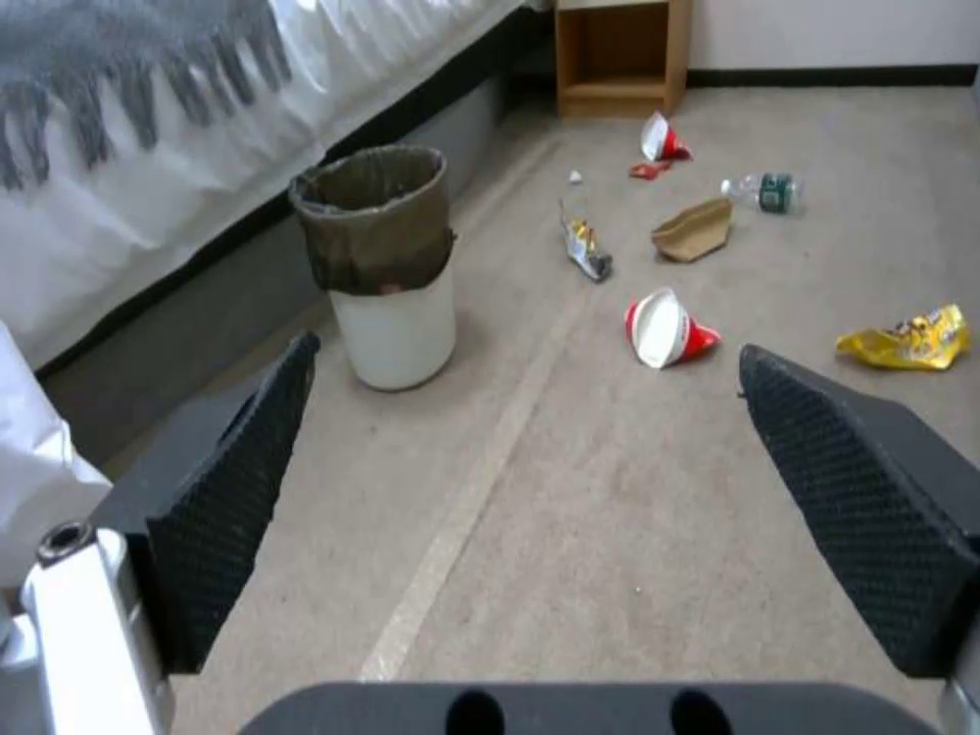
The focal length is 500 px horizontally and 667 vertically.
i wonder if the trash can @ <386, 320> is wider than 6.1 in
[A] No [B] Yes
B
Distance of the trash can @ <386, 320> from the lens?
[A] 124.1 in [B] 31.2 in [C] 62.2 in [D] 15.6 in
B
